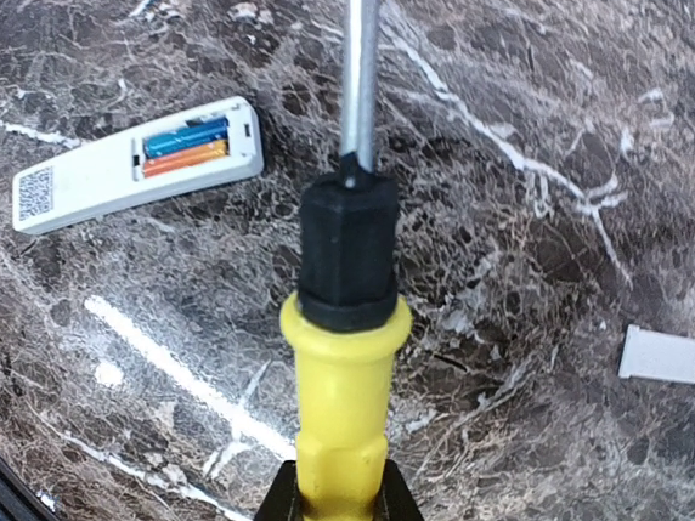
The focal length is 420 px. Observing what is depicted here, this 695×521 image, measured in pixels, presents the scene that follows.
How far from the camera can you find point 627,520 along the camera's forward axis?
170mm

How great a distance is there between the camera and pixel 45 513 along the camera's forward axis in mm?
188

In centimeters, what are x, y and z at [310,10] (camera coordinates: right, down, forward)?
(-2.0, -13.8, 20.1)

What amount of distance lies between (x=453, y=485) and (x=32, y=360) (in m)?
0.248

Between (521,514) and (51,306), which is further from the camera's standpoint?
(51,306)

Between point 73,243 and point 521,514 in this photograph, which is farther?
point 73,243

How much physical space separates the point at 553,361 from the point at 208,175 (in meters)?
0.183

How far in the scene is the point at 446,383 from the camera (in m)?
0.183

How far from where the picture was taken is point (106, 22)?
0.688 feet

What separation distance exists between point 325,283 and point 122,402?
0.626ft

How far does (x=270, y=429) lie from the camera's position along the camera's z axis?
7.33 inches

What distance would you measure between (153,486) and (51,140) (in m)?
0.213

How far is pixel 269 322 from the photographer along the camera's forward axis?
0.190 metres

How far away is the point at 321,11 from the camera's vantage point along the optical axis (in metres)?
0.200

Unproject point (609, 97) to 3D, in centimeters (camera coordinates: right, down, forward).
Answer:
(14.6, -9.1, 18.8)

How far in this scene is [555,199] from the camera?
0.612 ft

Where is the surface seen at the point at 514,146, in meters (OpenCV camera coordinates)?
(0.082, -0.056, 0.189)

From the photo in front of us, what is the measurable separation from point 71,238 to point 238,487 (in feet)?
0.537

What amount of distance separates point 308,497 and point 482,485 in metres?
0.145

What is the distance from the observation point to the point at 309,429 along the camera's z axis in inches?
2.71
